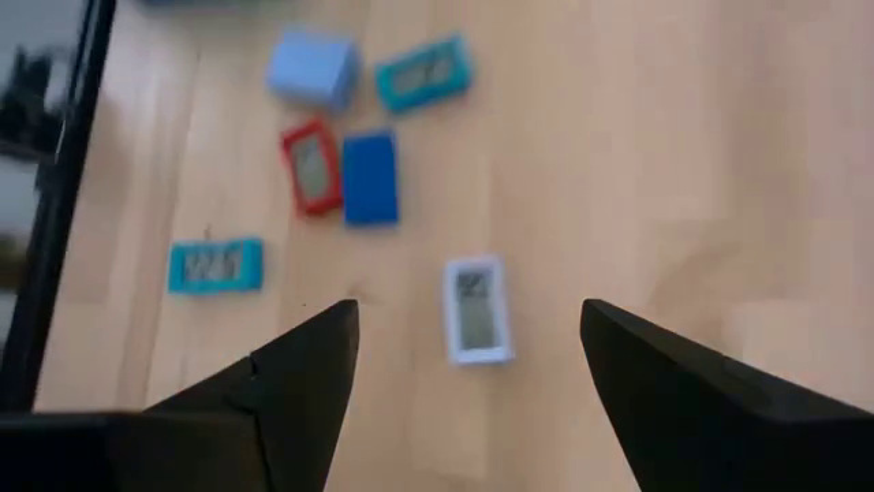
Along where the gripper points, the separation between its tips and the small grey display located at (310, 166) is 21.0 cm.
To bring the tool in line with the small grey display located at (310, 166), nudge it left.
